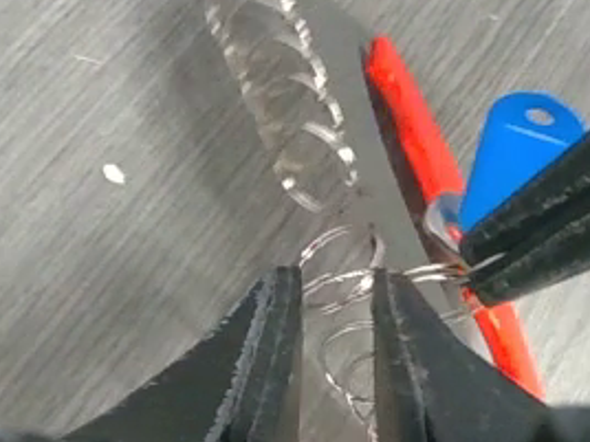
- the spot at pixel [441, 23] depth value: 26.4 cm
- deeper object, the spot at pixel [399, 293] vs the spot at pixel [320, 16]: The spot at pixel [320, 16]
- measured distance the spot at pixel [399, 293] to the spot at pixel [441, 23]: 15.5 cm
